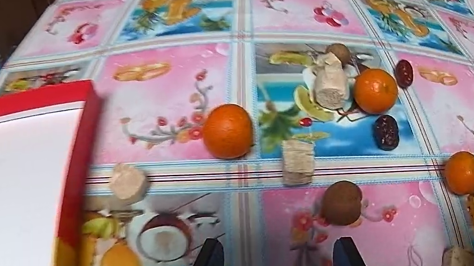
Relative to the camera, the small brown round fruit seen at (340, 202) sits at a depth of 157 millimetres.
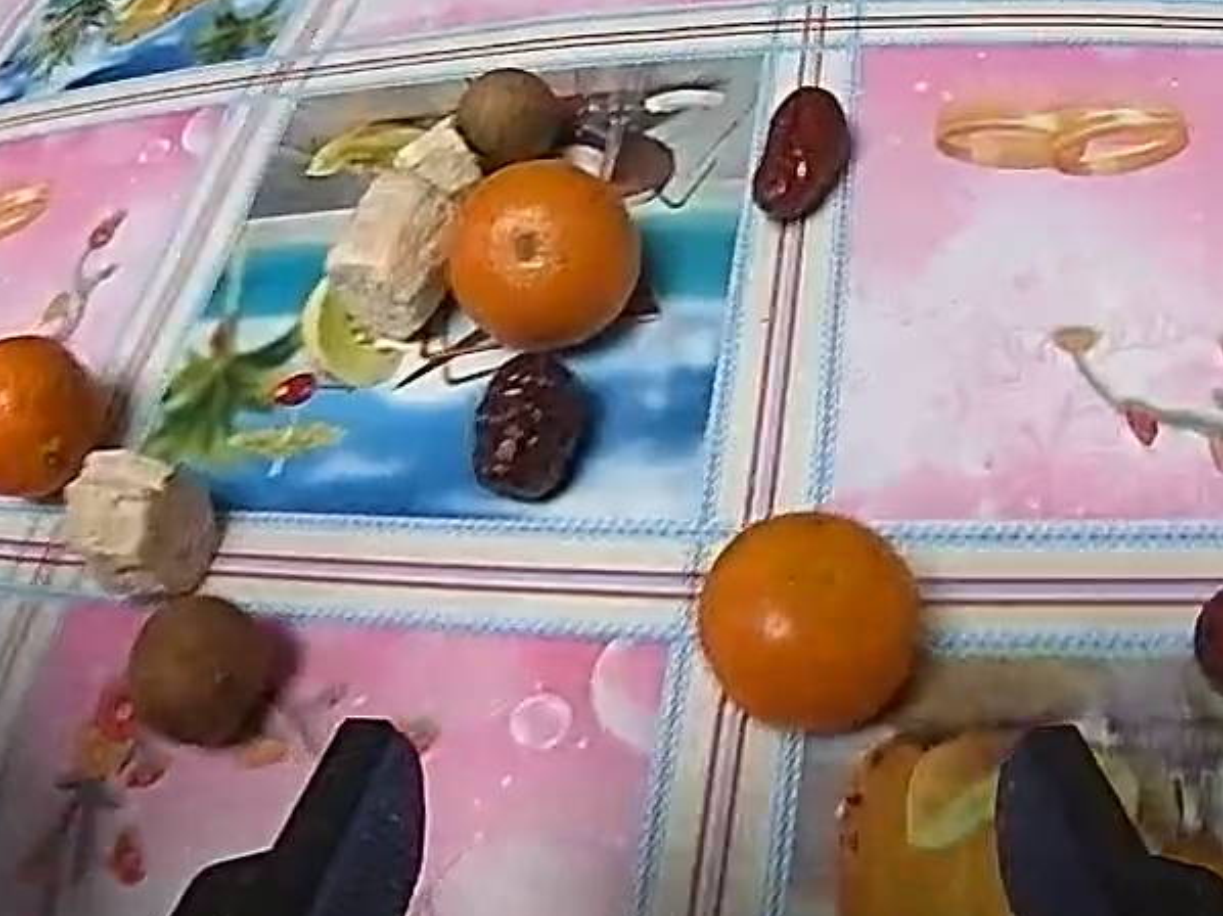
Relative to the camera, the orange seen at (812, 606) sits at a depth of 173 millimetres.
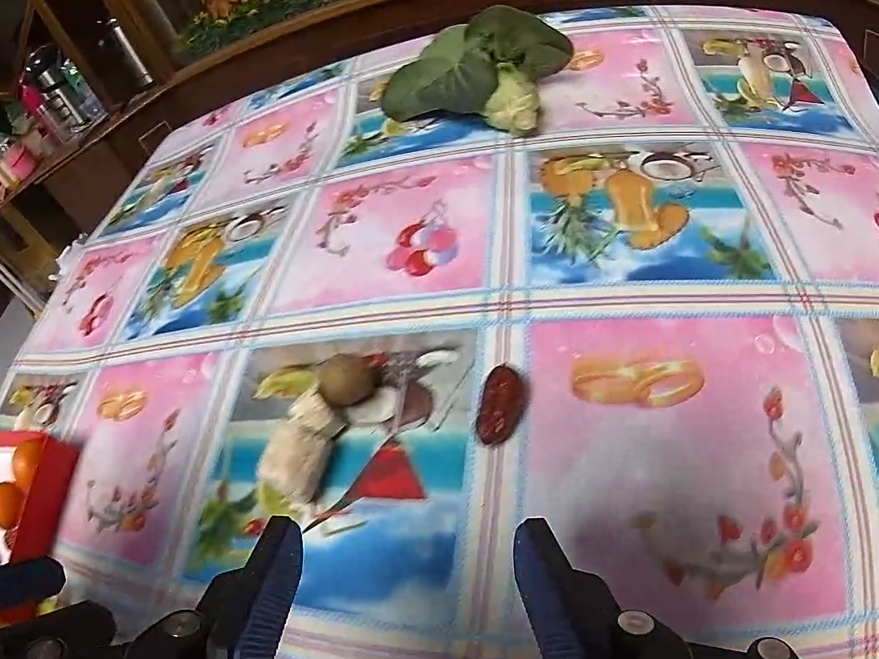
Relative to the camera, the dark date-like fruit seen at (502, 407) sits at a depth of 180 millimetres.
